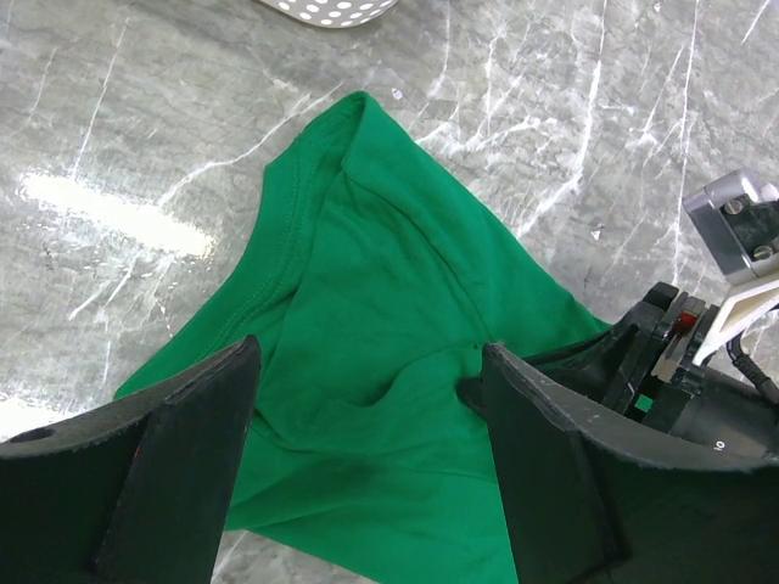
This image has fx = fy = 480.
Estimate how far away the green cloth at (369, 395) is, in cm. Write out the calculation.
Real size ≈ 22.5 cm
Edges: (243, 528), (517, 242)
Size in the image = √((517 − 243)² + (528 − 242)²) = 396 px
Distance = focal length × real size ÷ size in the image = 480 × 22.5 ÷ 396 = 27.3 cm
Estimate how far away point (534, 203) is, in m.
0.325
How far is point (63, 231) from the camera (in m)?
0.217
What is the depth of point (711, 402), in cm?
19.5
